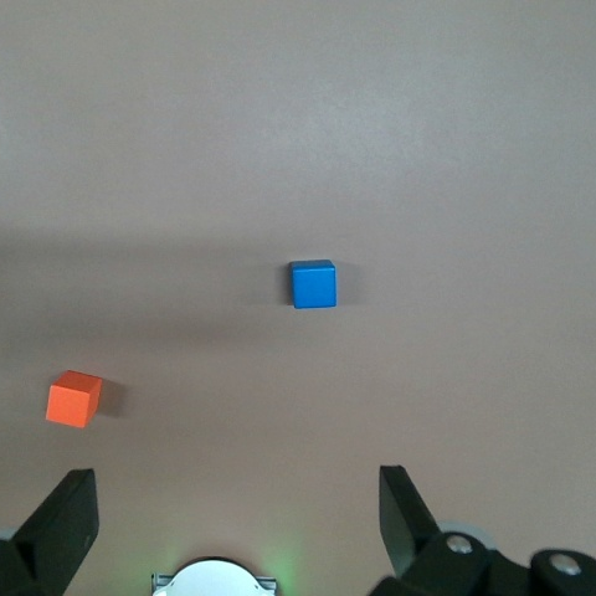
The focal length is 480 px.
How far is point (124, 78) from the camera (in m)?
0.550
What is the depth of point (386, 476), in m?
0.151
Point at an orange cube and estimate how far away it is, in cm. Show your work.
Location: (75, 391)
Edge pixels: (67, 423), (79, 373)
Span in pixels = √((79 - 67)² + (423 - 373)²) = 51 px
Physical span ≈ 6.5 cm
Distance from the camera = focal length · physical span / span in pixels = 480 · 6.5 / 51 = 61.2 cm
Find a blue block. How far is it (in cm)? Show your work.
Location: (312, 276)
Edge pixels: (312, 261), (315, 307)
Span in pixels = √((315 - 312)² + (307 - 261)²) = 46 px
Physical span ≈ 5.4 cm
Distance from the camera = focal length · physical span / span in pixels = 480 · 5.4 / 46 = 56.3 cm
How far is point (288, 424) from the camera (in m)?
0.656
